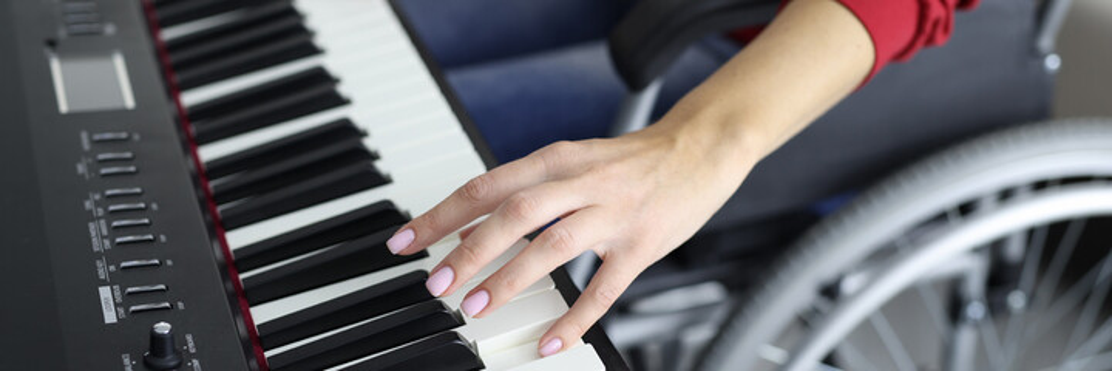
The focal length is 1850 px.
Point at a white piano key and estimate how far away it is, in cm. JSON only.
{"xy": [399, 190], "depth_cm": 93.1}
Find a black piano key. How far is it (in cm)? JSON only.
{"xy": [326, 268], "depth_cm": 87.8}
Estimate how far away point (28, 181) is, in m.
0.906
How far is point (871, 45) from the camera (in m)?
1.004
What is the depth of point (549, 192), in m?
0.862
